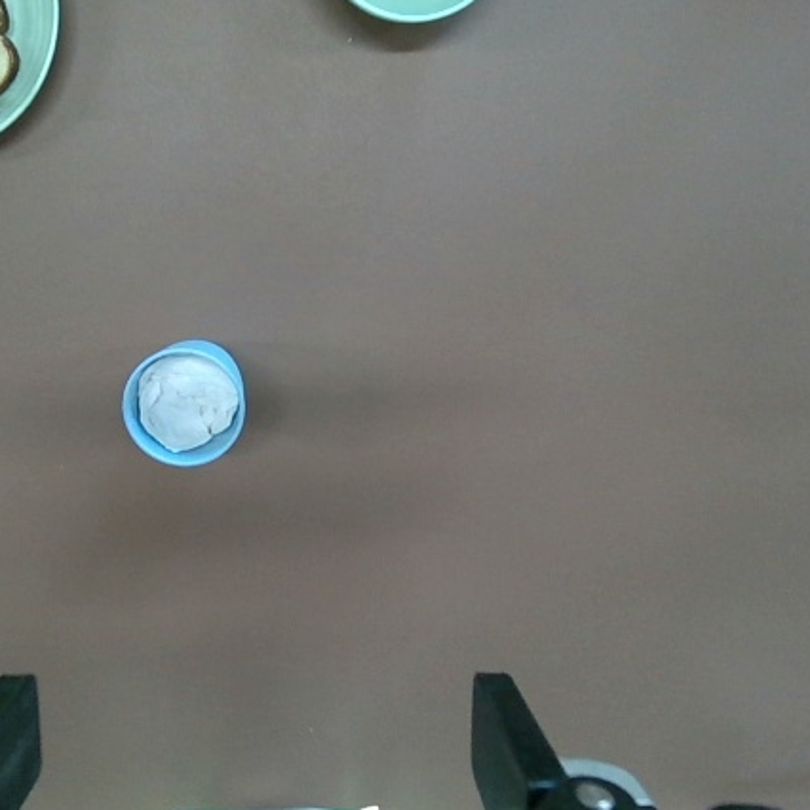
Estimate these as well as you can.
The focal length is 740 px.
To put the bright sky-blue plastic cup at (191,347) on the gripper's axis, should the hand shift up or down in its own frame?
Up
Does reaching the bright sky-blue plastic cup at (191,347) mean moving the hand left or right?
Left
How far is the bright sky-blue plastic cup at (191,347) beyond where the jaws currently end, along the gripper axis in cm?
34.6 cm
